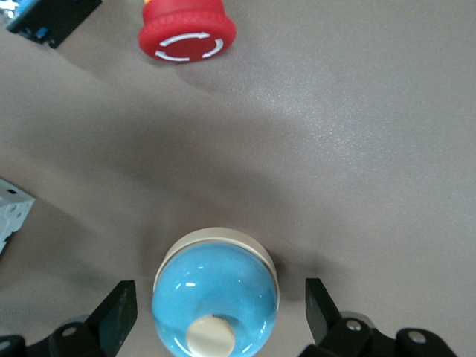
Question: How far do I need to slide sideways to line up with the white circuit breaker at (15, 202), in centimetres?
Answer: Left: 9 cm.

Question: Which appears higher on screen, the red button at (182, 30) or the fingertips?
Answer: The red button at (182, 30).

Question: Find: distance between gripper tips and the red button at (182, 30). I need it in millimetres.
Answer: 129 mm.

